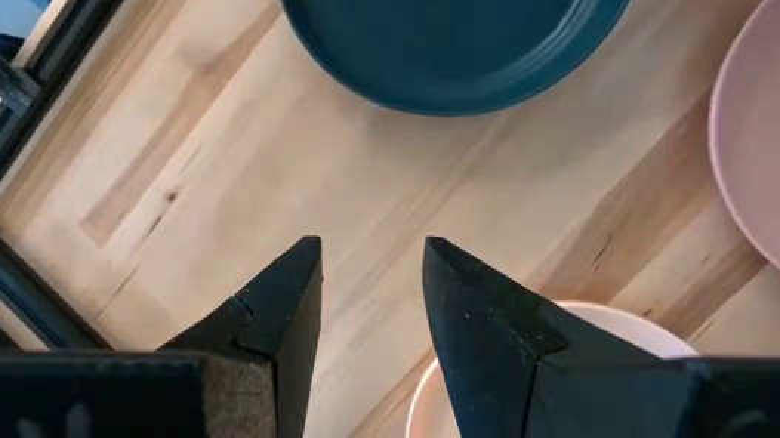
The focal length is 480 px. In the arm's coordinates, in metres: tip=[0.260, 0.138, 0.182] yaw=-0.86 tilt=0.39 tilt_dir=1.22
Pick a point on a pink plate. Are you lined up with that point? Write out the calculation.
Pink plate: at (757, 107)
Going straight down, the gripper lands at: (414, 203)
Gap right in the image: about 0.188 m
Gap up in the image: about 0.054 m
Image right, in the arm's axes = (cos(yaw), sin(yaw)) = (cos(-0.86), sin(-0.86)) = (0.652, -0.758)
Image up, in the arm's axes = (-sin(yaw), cos(yaw)) = (0.758, 0.652)
Move = gap right * image right + gap up * image up = 0.188 * (0.652, -0.758) + 0.054 * (0.758, 0.652) = (0.164, -0.107) m
New position = tip + move = (0.260, 0.138) + (0.164, -0.107) = (0.424, 0.031) m
Distance to move = sqrt(0.164^2 + (-0.107)^2) = 0.196 m
Lined up (within 0.02 m)? 0.196 >= 0.02, so no
